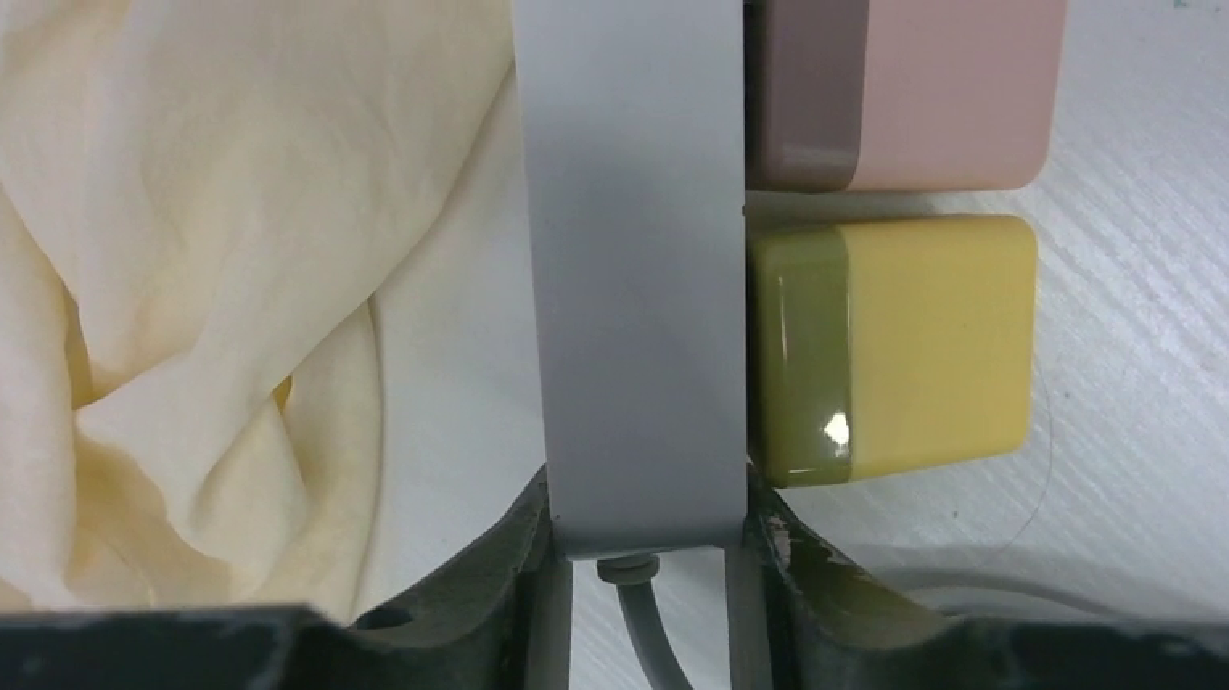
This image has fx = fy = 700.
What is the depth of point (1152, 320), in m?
0.127
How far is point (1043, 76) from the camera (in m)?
0.101
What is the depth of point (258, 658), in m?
0.033
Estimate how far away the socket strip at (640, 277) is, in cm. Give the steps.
True size ≈ 2.9 cm
Opposite edges: (532, 280), (742, 276)
Size in pixels = √((742 - 532)² + (280 - 276)²) = 210 px
Depth = focal length × true size / size in pixels = 700 × 2.9 / 210 = 9.7 cm
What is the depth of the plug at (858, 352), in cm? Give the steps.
True size ≈ 4.6 cm
Opposite edges: (751, 359), (1032, 341)
Size in pixels = √((1032 - 751)² + (359 - 341)²) = 282 px
Depth = focal length × true size / size in pixels = 700 × 4.6 / 282 = 11.4 cm
